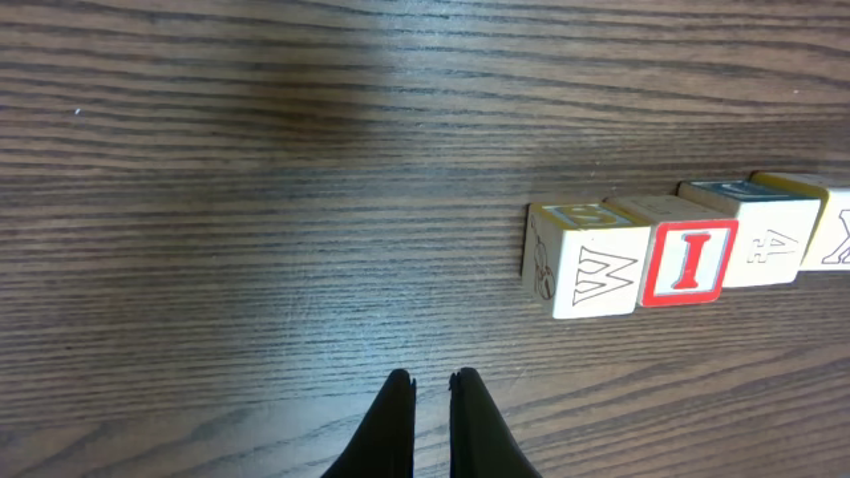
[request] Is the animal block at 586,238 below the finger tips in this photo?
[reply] No
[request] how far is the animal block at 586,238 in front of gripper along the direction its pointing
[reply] 4.5cm
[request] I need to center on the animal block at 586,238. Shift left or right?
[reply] Right
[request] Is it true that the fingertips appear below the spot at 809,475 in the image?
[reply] No
